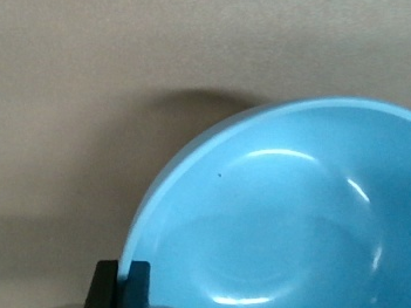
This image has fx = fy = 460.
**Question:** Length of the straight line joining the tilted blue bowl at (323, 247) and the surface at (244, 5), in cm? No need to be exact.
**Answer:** about 11cm

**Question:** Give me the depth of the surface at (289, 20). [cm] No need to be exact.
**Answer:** about 19cm

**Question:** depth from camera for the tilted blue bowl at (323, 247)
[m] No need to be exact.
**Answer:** about 0.20m

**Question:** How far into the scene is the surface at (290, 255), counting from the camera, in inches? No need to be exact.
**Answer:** about 8in

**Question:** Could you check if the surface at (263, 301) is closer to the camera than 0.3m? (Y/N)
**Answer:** Y

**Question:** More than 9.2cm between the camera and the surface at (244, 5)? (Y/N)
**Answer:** Y

